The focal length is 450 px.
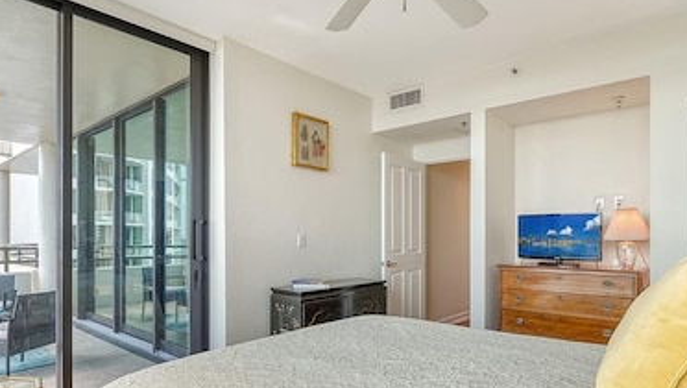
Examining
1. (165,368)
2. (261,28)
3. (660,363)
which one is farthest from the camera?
(261,28)

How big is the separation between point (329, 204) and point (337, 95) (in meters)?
1.03

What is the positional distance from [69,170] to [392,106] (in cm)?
287

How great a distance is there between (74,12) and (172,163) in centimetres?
110

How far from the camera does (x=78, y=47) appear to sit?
290 centimetres

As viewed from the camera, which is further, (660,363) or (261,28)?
(261,28)

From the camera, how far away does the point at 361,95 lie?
452 centimetres

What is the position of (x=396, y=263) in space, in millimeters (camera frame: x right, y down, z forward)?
(526, 710, 4459)

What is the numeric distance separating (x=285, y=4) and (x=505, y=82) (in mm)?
1944

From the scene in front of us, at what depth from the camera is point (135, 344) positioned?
3.39 m

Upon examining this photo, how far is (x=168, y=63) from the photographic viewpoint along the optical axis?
3.40 m

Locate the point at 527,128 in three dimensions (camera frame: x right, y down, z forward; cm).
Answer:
(177, -61, 440)

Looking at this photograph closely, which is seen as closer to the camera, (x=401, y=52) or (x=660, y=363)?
(x=660, y=363)

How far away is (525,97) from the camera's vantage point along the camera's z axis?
3675mm

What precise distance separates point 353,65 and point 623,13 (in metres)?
1.91

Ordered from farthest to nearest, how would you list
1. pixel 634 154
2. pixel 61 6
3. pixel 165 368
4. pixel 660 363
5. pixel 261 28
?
pixel 634 154 → pixel 261 28 → pixel 61 6 → pixel 165 368 → pixel 660 363

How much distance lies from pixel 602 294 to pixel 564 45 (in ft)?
6.18

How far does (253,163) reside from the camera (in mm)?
3455

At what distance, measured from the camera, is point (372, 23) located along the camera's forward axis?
10.2ft

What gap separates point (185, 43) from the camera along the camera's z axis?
3252 millimetres

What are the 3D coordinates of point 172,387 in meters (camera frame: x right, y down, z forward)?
(-0.48, 0.54, 1.20)

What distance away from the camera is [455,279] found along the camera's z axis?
19.2 ft

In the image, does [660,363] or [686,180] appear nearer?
[660,363]
